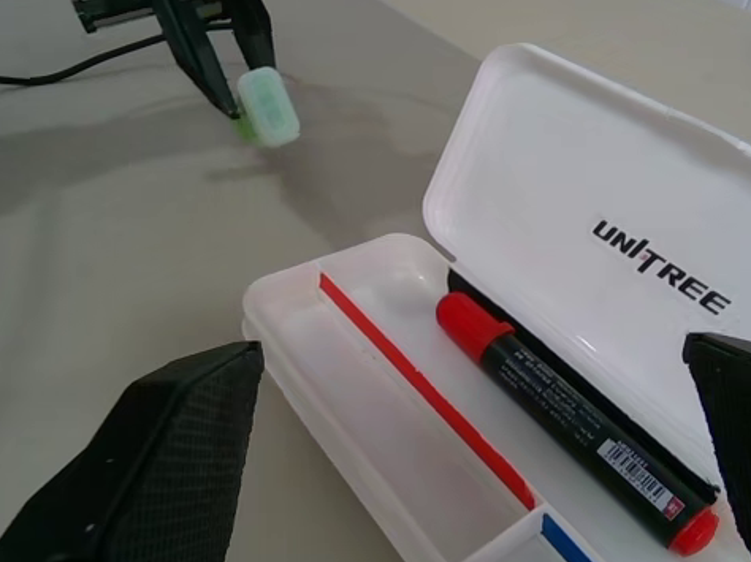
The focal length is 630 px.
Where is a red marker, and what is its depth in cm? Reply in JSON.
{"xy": [655, 496], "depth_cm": 18.5}
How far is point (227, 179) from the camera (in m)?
0.34
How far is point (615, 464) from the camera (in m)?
0.19
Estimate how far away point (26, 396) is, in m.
0.23
